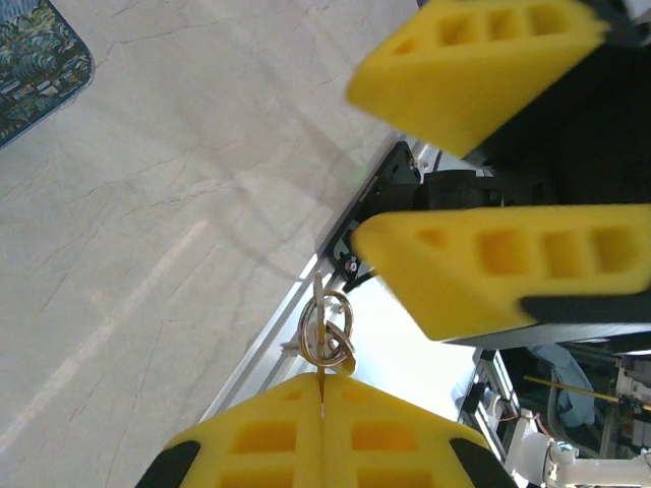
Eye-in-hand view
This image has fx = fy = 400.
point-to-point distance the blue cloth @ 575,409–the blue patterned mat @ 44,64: 230.4 centimetres.
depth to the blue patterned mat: 17.5 centimetres.
